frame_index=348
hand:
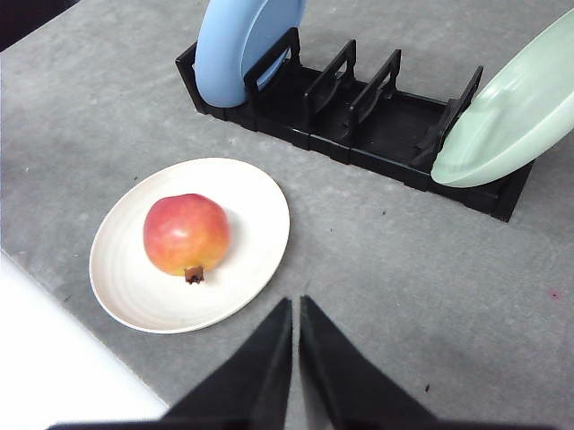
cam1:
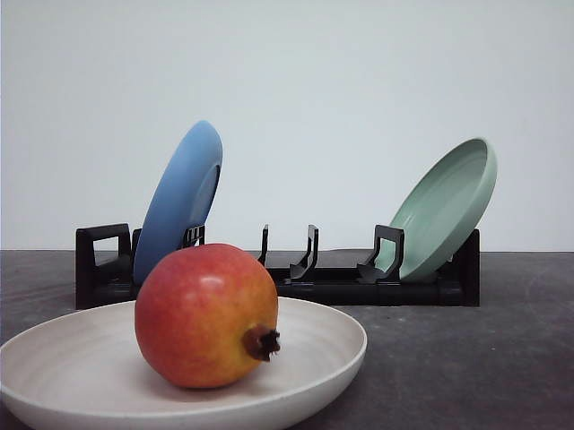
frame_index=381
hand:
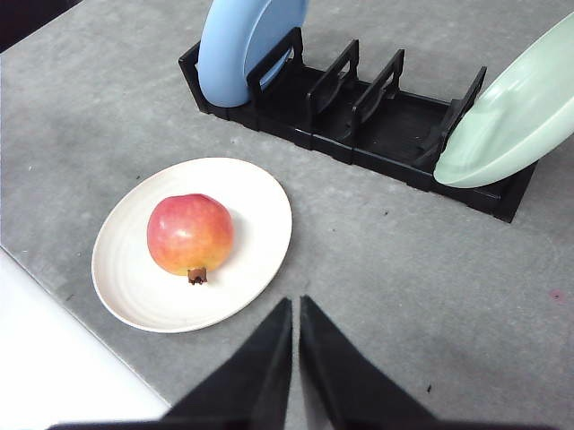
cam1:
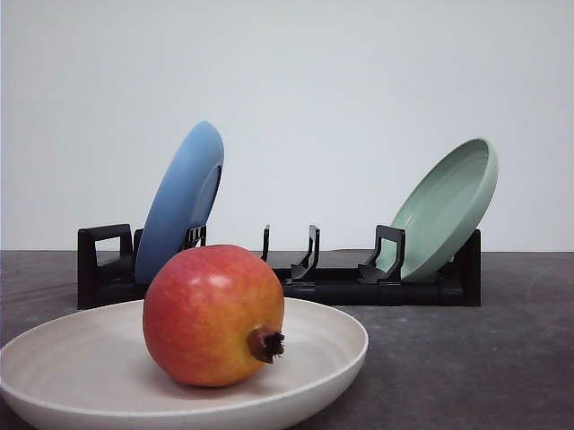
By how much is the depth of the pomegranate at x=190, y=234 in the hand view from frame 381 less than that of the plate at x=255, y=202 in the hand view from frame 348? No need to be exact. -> 9 centimeters
